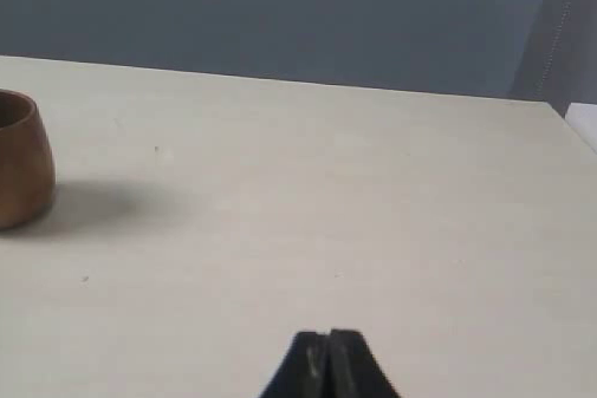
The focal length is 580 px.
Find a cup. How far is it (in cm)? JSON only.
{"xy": [5, 161], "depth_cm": 36.0}
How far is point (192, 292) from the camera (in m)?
0.371
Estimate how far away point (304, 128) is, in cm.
57.8
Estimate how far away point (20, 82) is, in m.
0.585
